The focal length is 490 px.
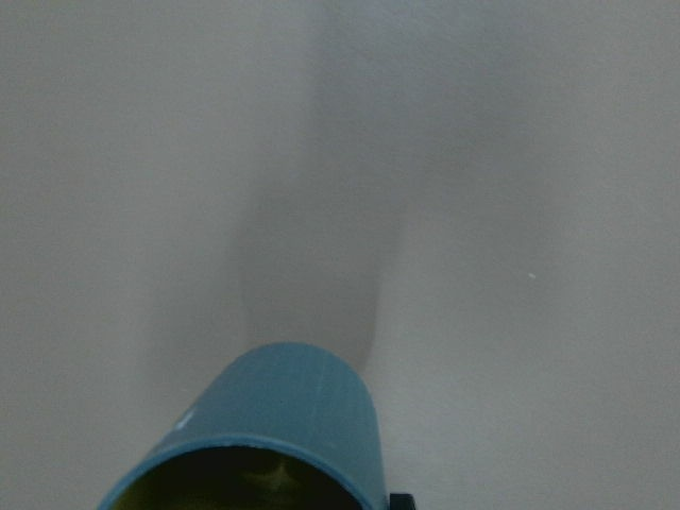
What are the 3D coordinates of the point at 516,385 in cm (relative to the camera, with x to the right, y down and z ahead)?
(9.7, 7.2, 26.8)

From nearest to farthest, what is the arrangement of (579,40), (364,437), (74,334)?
(364,437), (579,40), (74,334)

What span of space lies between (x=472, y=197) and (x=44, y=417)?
27.4cm

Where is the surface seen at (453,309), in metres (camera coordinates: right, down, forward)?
(0.061, 0.031, 0.267)

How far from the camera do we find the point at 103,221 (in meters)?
0.272

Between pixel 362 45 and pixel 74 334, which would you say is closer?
pixel 362 45

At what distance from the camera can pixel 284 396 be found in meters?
0.156

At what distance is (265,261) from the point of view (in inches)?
10.62

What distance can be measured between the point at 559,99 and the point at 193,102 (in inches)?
7.61

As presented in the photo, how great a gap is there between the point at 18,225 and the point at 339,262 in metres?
0.182

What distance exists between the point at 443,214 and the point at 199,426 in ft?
0.561

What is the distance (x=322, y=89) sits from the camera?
0.261m

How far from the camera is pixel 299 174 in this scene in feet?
0.869

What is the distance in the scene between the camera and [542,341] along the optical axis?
266 millimetres

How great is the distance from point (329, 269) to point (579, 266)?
134 mm

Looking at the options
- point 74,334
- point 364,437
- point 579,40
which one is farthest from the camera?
point 74,334

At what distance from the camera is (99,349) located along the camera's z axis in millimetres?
278

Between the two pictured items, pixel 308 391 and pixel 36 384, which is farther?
pixel 36 384

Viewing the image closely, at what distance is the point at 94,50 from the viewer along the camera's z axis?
0.264 m

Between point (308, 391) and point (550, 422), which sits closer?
point (308, 391)

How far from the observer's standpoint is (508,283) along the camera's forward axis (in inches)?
10.40

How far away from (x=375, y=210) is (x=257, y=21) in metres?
0.118

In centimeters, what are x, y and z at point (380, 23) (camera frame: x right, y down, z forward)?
(2.1, -12.0, 25.6)
